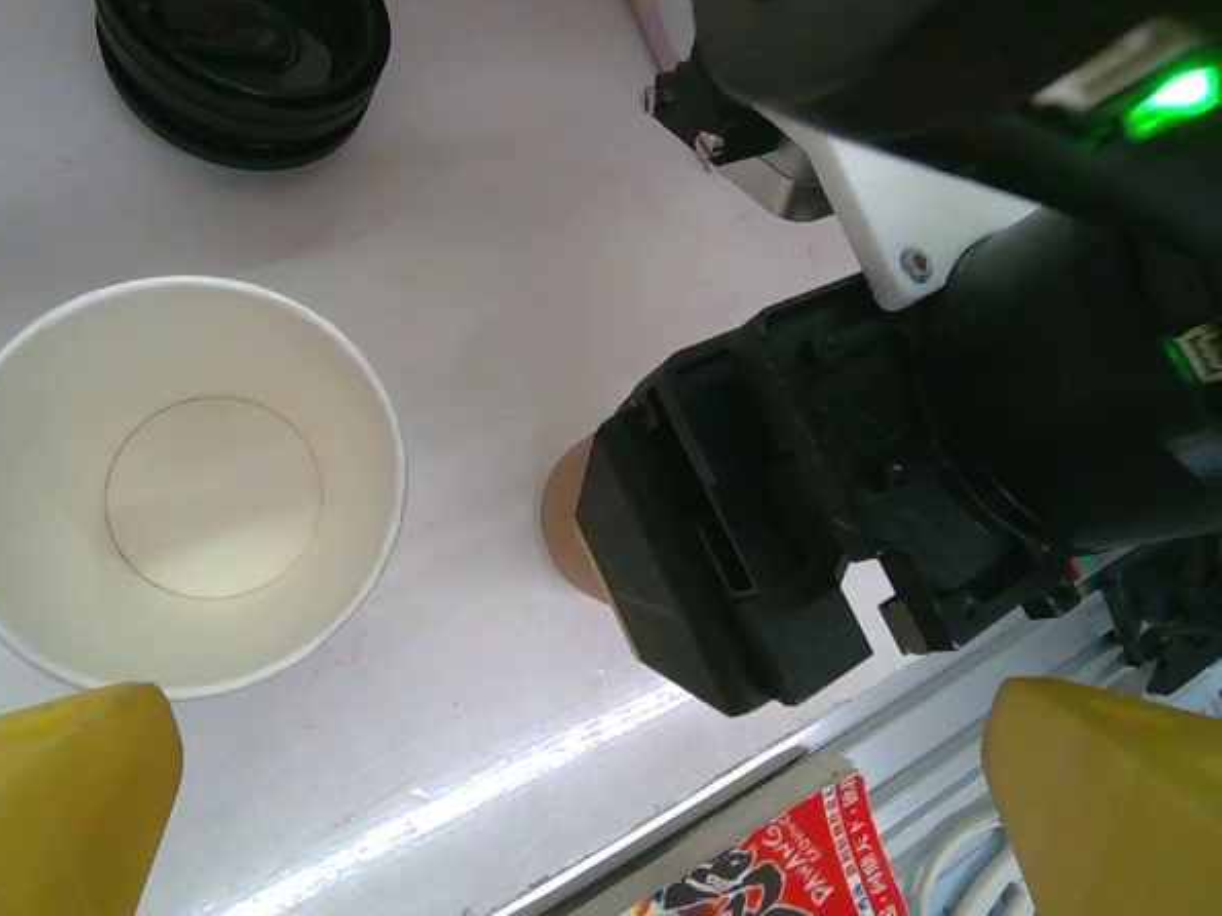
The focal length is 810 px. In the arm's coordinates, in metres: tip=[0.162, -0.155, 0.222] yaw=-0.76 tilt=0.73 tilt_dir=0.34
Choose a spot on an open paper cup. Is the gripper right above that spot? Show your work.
Open paper cup: at (175, 485)
Spot straight below the gripper: (360, 625)
Error right in the picture ~ -0.060 m
Error up in the picture ~ 0.045 m
Picture right, in the arm's axes = (cos(yaw), sin(yaw)) = (cos(-0.76), sin(-0.76)) = (0.725, -0.689)
Picture up, in the arm's axes = (-sin(yaw), cos(yaw)) = (0.689, 0.725)
Move = error right * picture right + error up * picture up = -0.060 * (0.725, -0.689) + 0.045 * (0.689, 0.725) = (-0.012, 0.074) m
New position = tip + move = (0.162, -0.155) + (-0.012, 0.074) = (0.150, -0.081) m
Distance to move = sqrt((-0.012)**2 + 0.074**2) = 0.075 m
Lined up (within 0.02 m)? 0.075 >= 0.02, so no
